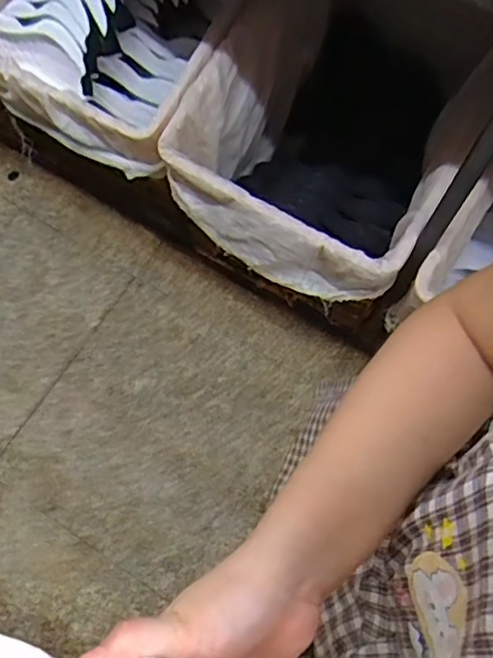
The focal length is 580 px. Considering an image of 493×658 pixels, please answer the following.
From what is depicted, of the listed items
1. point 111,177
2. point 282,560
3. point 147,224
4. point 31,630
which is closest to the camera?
point 282,560

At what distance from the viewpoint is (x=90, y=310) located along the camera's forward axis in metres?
1.466

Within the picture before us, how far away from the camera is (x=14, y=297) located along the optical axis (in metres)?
1.482

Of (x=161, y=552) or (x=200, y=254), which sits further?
(x=200, y=254)

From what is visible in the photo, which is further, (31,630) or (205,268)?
(205,268)

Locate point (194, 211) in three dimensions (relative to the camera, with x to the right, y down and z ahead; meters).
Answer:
(-0.102, -0.221, 1.155)

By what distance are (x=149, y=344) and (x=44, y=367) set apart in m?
0.269

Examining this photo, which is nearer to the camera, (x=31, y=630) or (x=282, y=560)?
(x=282, y=560)

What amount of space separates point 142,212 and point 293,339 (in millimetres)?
494

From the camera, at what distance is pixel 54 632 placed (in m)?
1.161

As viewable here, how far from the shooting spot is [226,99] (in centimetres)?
114.7

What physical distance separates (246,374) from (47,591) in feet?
2.265

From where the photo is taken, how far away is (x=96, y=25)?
1.132 metres

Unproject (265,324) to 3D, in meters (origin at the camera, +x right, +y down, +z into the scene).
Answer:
(0.047, -0.008, 1.504)

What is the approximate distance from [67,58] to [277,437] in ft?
2.913

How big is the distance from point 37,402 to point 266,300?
0.634 meters

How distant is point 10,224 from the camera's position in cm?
155.4

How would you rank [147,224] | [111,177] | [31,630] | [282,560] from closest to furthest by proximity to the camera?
[282,560] → [31,630] → [111,177] → [147,224]

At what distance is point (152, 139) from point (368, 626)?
904 millimetres

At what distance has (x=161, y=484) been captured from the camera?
1313 millimetres

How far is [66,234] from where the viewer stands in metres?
1.531

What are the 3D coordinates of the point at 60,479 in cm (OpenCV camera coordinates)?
(-44.1, 35.6, 131.2)

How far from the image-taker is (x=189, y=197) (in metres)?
1.125
